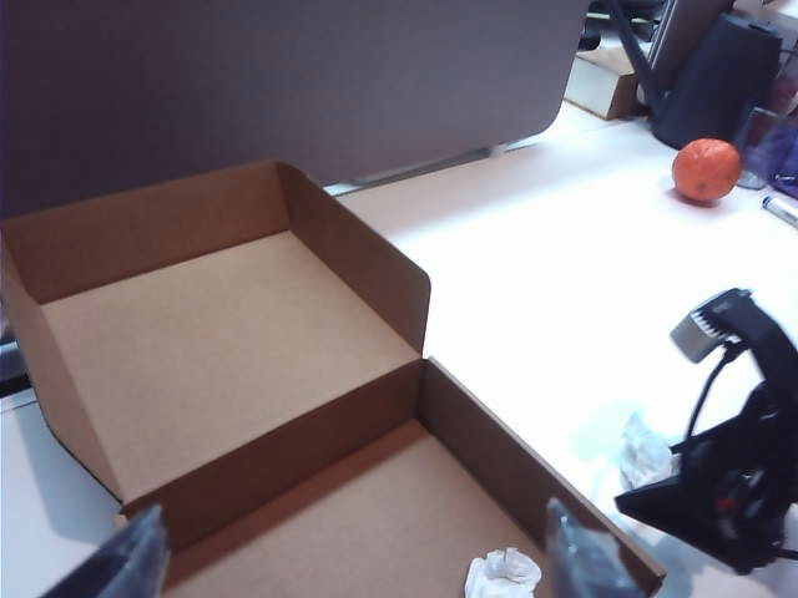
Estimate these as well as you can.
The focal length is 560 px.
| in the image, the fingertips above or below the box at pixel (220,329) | Below |
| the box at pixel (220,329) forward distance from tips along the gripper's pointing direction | 25.8 centimetres |
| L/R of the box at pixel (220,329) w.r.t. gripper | Left |
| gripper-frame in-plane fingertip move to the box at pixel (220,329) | 12.1 centimetres left; 12.3 centimetres down |
